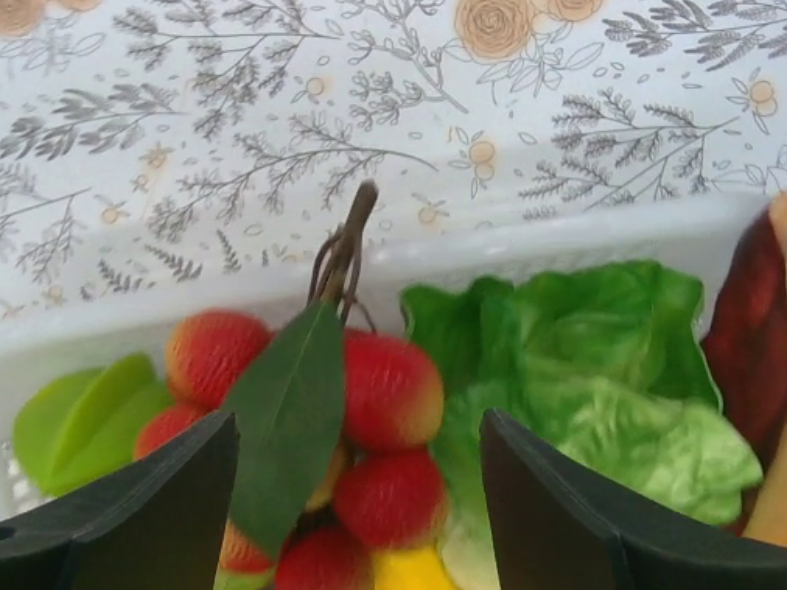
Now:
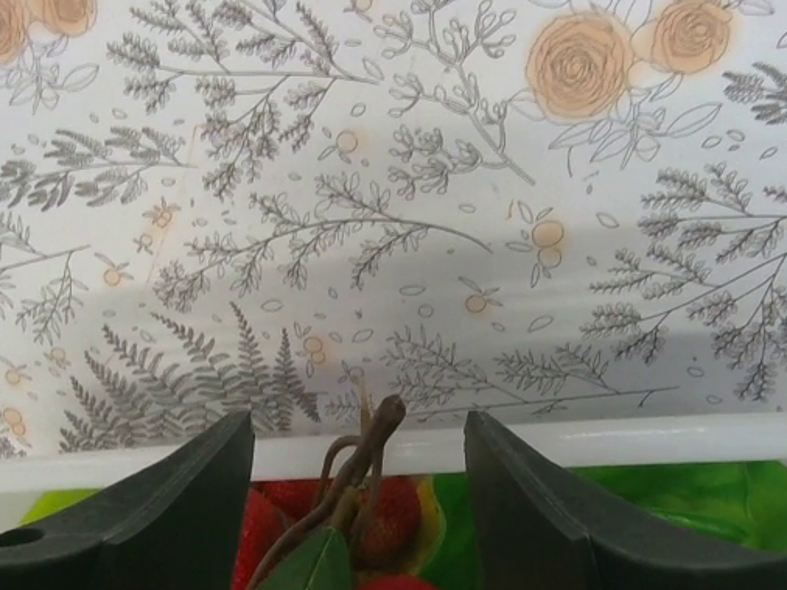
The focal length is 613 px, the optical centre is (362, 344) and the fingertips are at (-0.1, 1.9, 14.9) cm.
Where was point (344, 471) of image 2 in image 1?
[331, 262]
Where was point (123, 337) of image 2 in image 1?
[118, 270]
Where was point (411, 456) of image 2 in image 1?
[383, 260]
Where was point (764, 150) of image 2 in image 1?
[639, 76]
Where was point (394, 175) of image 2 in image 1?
[354, 111]
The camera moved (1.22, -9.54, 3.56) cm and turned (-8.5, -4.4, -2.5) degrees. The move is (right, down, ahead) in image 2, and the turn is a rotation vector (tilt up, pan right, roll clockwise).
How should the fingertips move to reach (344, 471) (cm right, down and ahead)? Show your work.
Same point in image 1: (331, 262)
Lens distortion: small
Without the rotation = (331, 262) rotated by (8.5, 4.4, 2.5) degrees = (384, 167)
Parallax in y = 167 − 471 = -304 px
Pixels from centre = 167 − 344 = -177 px
Depth = (focal length × move down − pixels from centre × move ahead) / parallax = (613 × (-9.54) − (-177) × 3.56) / (-304) = (-5848.02 − (-630.12)) / (-304) = -5217.9 / (-304) = 17.2 cm
Right of the camera = (x − centre x) × depth / focal length = (344 − 362) × 17.2 / 613 = -0.5 cm
Down from the camera = (y − centre y) × depth / focal length = (471 − 344) × 17.2 / 613 = 3.6 cm
From the fingertips = (right, down, depth) − fingertips = (-0.5, 3.6, 17.2) − (-0.1, 1.9, 14.9) = (-0.4, 1.7, 2.3) cm
If I closed now, would that point be between the fingertips? no
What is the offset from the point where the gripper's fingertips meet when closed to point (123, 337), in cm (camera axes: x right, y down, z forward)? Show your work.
Same point in image 1: (118, 270)
Lens distortion: small
Without the rotation = (118, 270) rotated by (8.5, 4.4, 2.5) degrees = (170, 169)
Parallax in y = 169 − 337 = -168 px
Pixels from centre = 169 − 344 = -175 px
Depth = (focal length × move down − pixels from centre × move ahead) / parallax = (613 × (-9.54) − (-175) × 3.56) / (-168) = (-5848.02 − (-623)) / (-168) = -5225.02 / (-168) = 31.1 cm
Right of the camera = (x − centre x) × depth / focal length = (123 − 362) × 31.1 / 613 = -12.1 cm
Down from the camera = (y − centre y) × depth / focal length = (337 − 344) × 31.1 / 613 = -0.4 cm
From the fingertips = (right, down, depth) − fingertips = (-12.1, -0.4, 31.1) − (-0.1, 1.9, 14.9) = (-12.0, -2.3, 16.2) cm
If I closed now, would that point be between the fingertips? no
